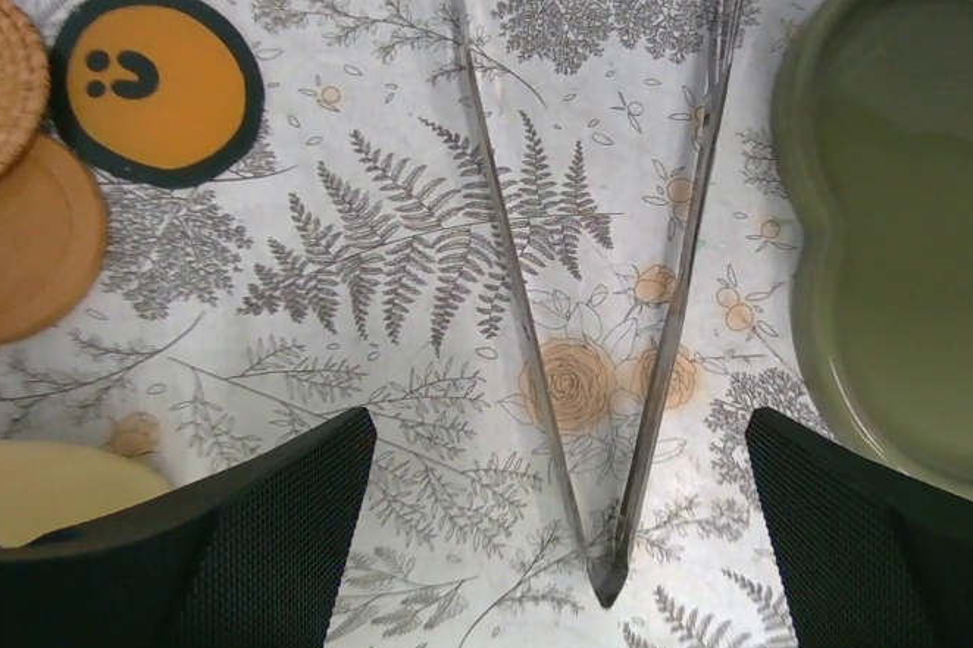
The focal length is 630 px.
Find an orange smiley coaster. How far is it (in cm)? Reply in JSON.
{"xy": [155, 93], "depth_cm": 26.1}
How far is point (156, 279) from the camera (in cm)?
25.5
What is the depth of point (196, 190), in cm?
26.0
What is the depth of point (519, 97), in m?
0.275
